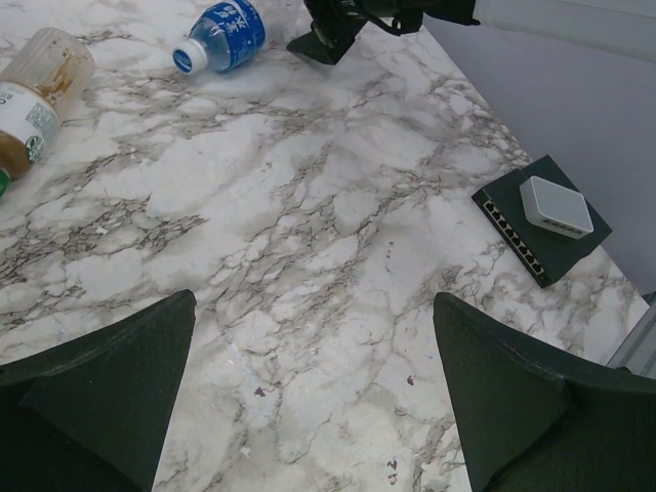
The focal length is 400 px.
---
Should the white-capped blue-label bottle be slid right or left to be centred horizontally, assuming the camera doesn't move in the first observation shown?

right

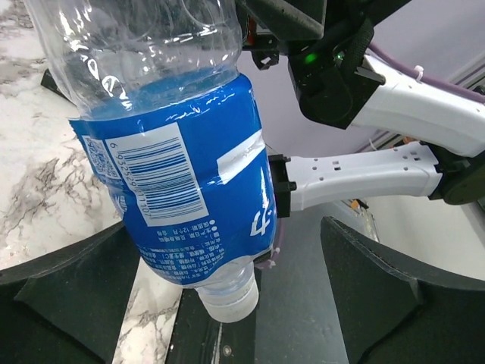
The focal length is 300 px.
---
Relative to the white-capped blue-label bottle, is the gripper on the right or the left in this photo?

right

